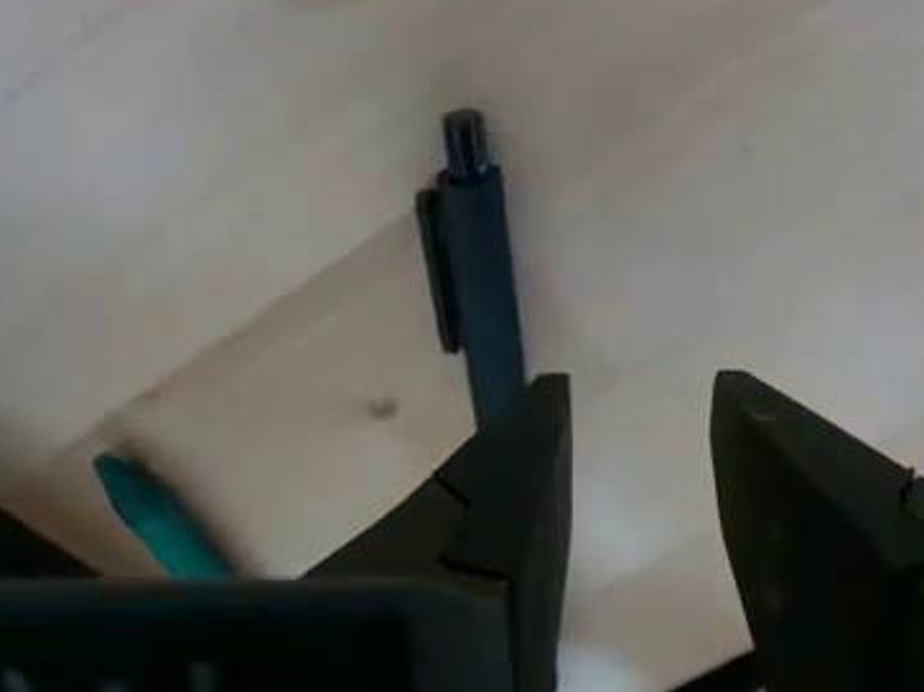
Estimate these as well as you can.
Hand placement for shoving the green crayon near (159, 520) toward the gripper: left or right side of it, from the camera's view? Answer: left
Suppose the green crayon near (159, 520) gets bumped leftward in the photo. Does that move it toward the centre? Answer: no
